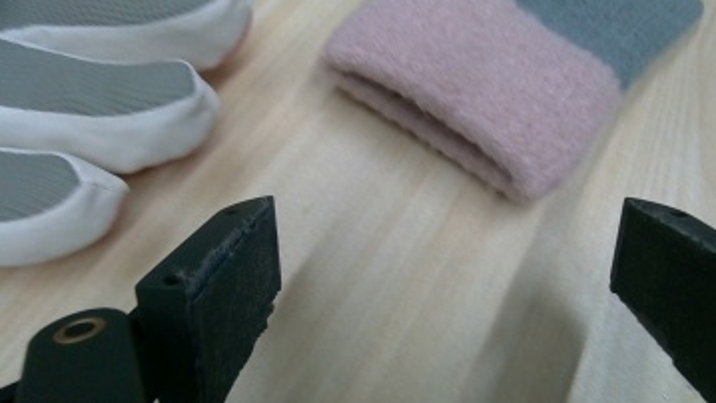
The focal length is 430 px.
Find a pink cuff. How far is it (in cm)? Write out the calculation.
Pixel: (439, 54)
Endpoints: (368, 4), (585, 149)
Span in the image = sqrt((585 - 368)^2 + (149 - 4)^2) = 261 px
Physical span ≈ 7.7 cm
Depth = focal length * physical span / span in the image = 430 * 7.7 / 261 = 12.7 cm
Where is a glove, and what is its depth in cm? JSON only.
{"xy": [495, 50], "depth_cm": 12.9}
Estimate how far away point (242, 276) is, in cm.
7.4
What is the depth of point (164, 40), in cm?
11.0
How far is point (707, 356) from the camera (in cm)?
7.1
